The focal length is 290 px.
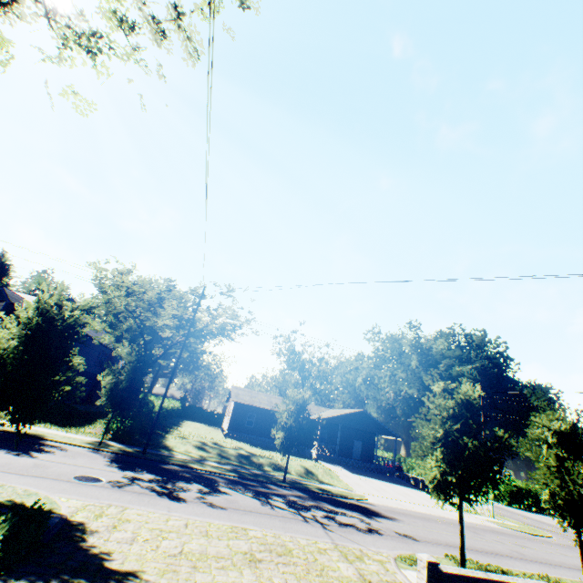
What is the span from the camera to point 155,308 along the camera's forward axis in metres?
24.1

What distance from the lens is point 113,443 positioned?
1989 centimetres

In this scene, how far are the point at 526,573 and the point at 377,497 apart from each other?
11.4 m

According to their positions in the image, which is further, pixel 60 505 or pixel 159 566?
pixel 60 505

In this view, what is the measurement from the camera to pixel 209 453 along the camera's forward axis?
957 inches

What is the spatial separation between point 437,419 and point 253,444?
96.8ft

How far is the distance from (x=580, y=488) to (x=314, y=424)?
1378cm

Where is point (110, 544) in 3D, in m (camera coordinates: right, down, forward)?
(-4.52, 6.32, 7.29)

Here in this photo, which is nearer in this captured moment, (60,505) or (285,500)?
(60,505)

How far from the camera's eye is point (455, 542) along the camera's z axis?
49.2 ft

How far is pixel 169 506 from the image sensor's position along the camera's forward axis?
1070 cm

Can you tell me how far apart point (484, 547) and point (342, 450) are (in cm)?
2489

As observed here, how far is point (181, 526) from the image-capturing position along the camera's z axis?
914 cm

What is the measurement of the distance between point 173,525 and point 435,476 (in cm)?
1045

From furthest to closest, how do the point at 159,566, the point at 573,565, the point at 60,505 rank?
the point at 573,565
the point at 60,505
the point at 159,566

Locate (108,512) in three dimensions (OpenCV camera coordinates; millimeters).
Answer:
(-5649, 6832, 9016)

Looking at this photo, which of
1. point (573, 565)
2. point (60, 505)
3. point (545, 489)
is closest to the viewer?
point (60, 505)

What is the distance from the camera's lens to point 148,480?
1346cm

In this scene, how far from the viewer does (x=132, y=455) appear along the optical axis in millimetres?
17594

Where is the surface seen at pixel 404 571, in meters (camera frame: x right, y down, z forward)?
(3.71, 9.17, 9.54)

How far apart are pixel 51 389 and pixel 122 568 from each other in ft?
21.7

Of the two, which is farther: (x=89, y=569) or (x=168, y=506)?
(x=168, y=506)

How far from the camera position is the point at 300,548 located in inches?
375
